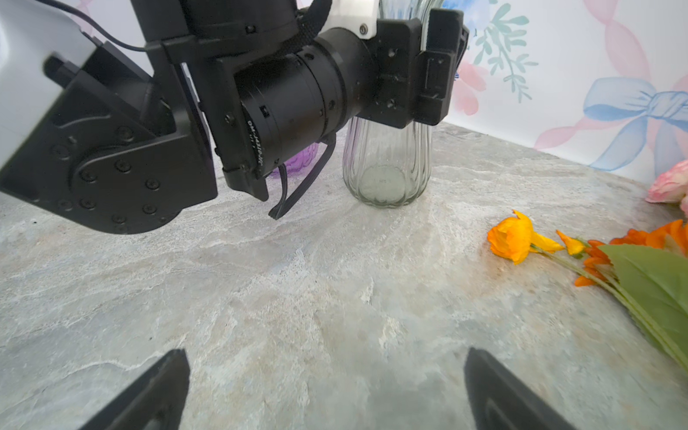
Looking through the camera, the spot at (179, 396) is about 7.7 cm away.
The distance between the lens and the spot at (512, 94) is 43.8 cm.
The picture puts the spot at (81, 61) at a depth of 10.9 cm.
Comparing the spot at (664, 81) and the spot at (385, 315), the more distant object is the spot at (664, 81).
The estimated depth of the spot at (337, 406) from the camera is 21.0 cm.
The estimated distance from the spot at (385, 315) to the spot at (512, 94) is 37.5 cm.
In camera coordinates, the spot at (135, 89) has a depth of 12.9 cm.
